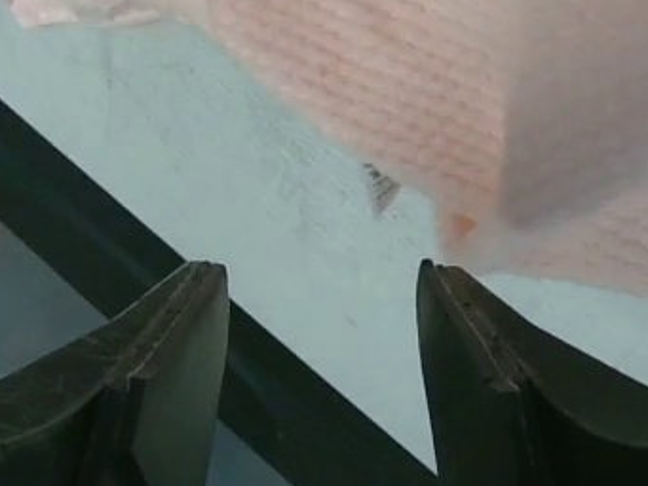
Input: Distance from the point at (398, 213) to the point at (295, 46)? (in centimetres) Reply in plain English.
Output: The segment joining the point at (295, 46) and the point at (398, 213) has a length of 8.6 centimetres.
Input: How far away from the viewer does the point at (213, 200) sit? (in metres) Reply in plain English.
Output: The estimated depth of the point at (213, 200) from the camera is 0.323 metres.
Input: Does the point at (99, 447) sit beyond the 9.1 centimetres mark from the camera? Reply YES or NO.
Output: NO
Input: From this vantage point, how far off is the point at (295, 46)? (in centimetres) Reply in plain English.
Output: The estimated depth of the point at (295, 46) from the camera is 18.7 centimetres.
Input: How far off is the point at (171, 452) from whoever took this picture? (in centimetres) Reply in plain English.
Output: Seen from the camera, the point at (171, 452) lies at a depth of 10.3 centimetres.
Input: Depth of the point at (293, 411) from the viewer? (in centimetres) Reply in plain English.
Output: The point at (293, 411) has a depth from the camera of 40.5 centimetres.
